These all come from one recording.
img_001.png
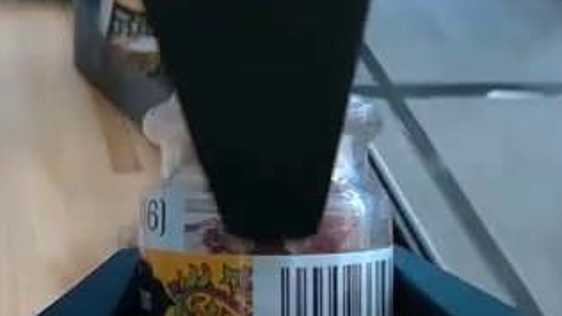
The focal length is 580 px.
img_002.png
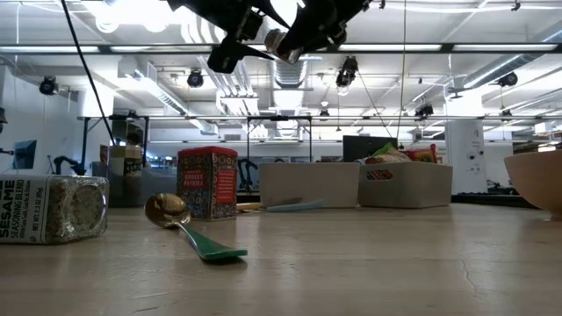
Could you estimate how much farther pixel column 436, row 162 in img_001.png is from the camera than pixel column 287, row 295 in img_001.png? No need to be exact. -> 1.88 m.
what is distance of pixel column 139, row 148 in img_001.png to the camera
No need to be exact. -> 0.45 m.
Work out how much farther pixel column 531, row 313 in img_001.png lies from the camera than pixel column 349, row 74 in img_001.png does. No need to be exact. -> 1.63 m.
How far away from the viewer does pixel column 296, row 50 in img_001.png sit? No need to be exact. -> 0.07 m.
